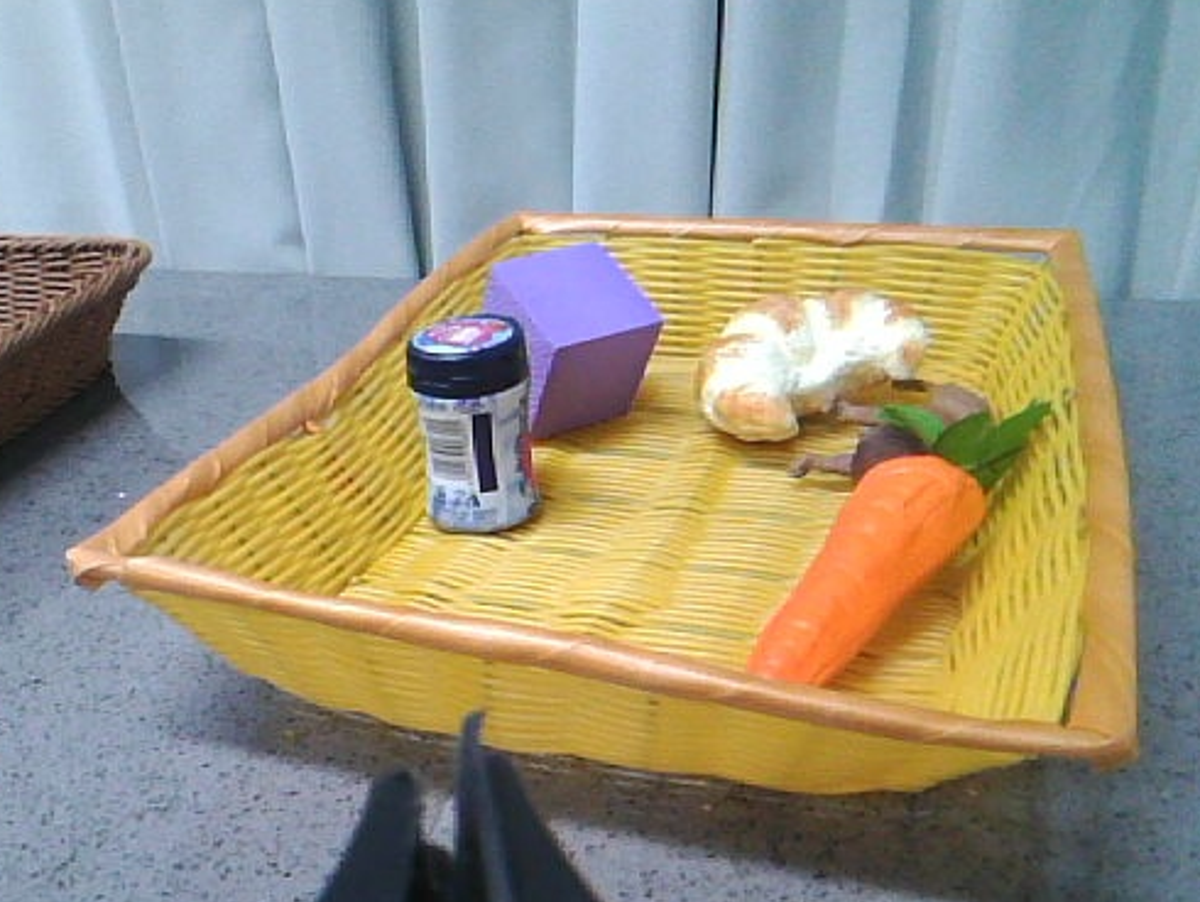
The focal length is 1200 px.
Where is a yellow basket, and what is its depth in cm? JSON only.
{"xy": [968, 667], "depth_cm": 37.6}
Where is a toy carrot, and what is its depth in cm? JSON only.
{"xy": [909, 513], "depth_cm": 39.7}
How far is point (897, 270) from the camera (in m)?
0.596
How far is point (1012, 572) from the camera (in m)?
0.388
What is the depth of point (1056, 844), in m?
0.336
